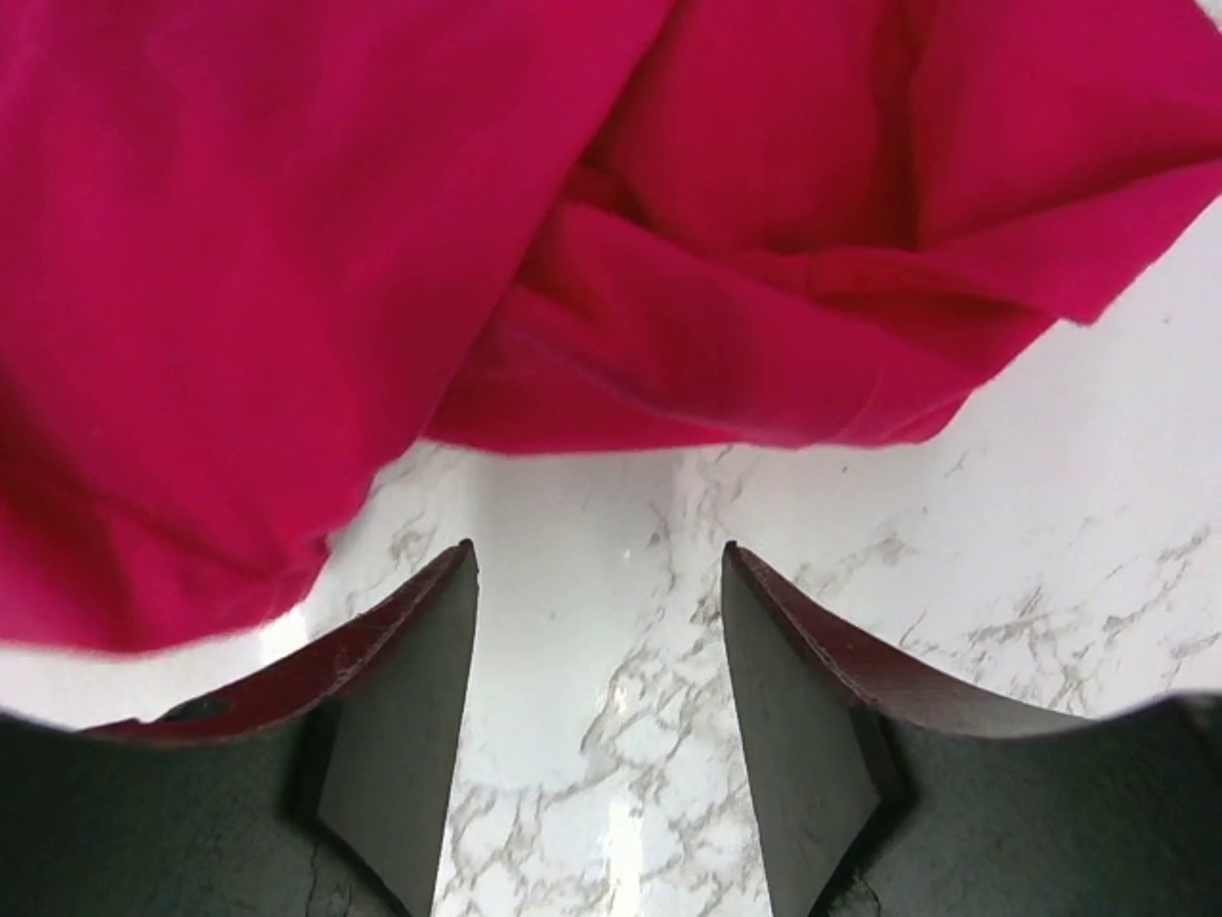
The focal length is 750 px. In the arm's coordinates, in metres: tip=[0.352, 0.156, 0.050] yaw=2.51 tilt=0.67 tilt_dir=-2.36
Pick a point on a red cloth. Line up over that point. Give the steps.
Red cloth: pixel (312, 237)
Going straight down, the gripper lands at: (581, 515)
Offset right in the image ≈ -0.052 m
Offset up in the image ≈ 0.064 m
Image right, in the arm's axes = (cos(yaw), sin(yaw)) = (cos(2.51), sin(2.51)) = (-0.807, 0.590)
Image up, in the arm's axes = (-sin(yaw), cos(yaw)) = (-0.590, -0.807)
Move = offset right × image right + offset up × image up = -0.052 × (-0.807, 0.590) + 0.064 × (-0.590, -0.807) = (0.004, -0.082) m
New position = tip + move = (0.352, 0.156) + (0.004, -0.082) = (0.356, 0.074) m
Length of the move = √(0.004² + (-0.082)²) = 0.082 m
Already lined up (within 0.02 m)? 0.082 ≥ 0.02, so no
